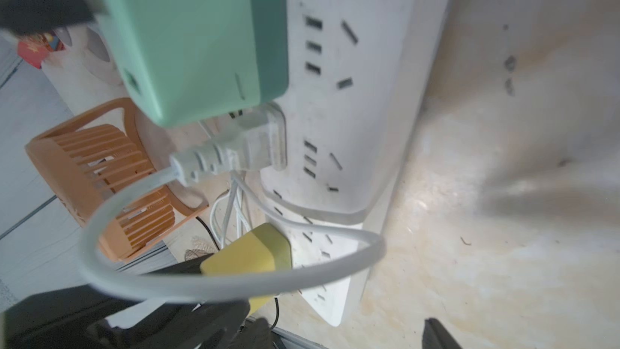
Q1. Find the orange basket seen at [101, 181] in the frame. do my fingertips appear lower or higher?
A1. lower

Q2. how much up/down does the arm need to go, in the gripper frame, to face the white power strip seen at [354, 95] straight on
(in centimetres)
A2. 7.3 up

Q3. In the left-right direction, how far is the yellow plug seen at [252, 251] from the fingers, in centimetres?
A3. 5.5 to the left

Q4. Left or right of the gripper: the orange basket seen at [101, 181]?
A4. left

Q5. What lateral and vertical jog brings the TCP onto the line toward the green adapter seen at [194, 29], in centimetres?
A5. 4.0 to the left; 9.0 up

